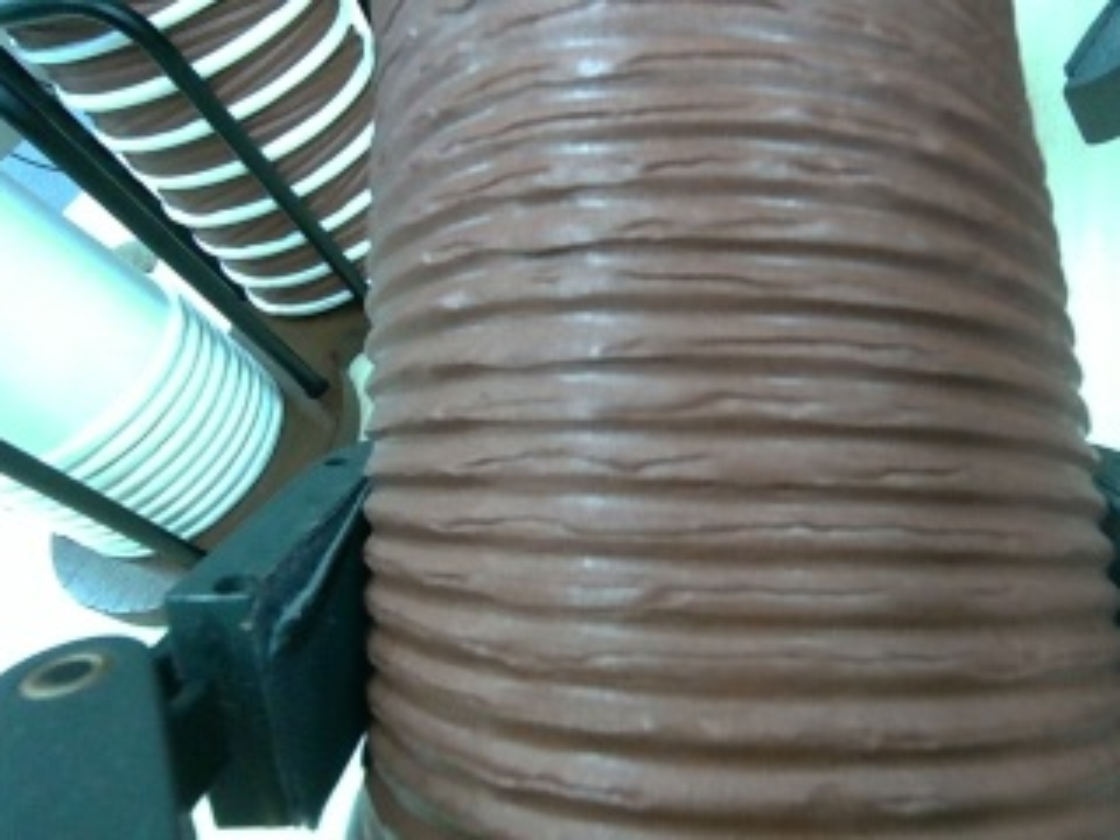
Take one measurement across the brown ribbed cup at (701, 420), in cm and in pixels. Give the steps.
True size ≈ 6.3 cm
Edges: (376, 420), (1083, 420)
Apparent size = 1083 − 376 = 707 px
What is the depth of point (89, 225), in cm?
39.6
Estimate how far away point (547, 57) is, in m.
0.06
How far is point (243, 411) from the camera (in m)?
0.23
